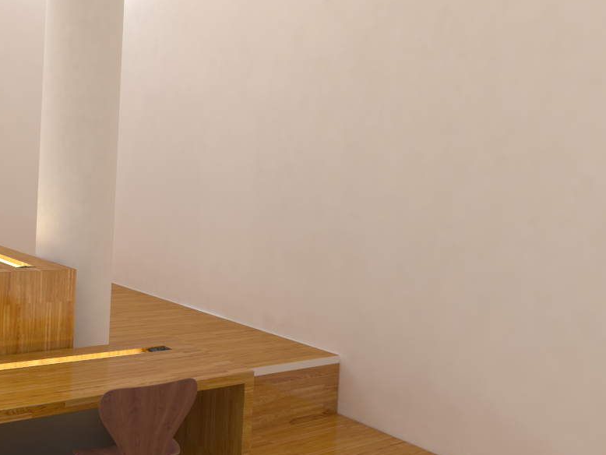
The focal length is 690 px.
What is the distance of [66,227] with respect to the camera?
377 centimetres

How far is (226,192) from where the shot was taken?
554 centimetres

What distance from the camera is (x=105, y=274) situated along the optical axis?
393cm

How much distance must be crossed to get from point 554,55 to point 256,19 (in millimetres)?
2580

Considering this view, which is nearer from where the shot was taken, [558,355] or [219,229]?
[558,355]

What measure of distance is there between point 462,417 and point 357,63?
7.27 ft

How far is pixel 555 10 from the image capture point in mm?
3335

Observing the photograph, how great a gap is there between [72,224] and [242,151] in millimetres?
1875

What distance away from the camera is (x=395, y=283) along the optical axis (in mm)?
4135

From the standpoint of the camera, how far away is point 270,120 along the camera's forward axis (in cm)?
509

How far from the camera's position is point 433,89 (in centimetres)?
391

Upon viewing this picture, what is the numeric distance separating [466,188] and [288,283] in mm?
1654

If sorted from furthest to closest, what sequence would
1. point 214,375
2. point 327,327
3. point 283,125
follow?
point 283,125, point 327,327, point 214,375

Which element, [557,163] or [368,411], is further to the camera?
[368,411]

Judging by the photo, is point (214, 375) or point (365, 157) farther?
point (365, 157)

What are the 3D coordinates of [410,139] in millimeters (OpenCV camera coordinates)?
(628, -519, 4048)

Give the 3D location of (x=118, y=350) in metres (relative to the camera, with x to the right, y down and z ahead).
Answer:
(-0.90, 0.59, 3.35)

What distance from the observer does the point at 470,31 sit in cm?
372

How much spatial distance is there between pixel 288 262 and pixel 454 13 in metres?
2.05

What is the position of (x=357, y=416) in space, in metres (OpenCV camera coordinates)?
(0.34, 1.18, 4.38)

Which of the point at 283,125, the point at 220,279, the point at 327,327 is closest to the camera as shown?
the point at 327,327

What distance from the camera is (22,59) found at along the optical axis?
6.59 m

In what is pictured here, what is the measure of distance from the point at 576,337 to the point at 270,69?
2.91 metres
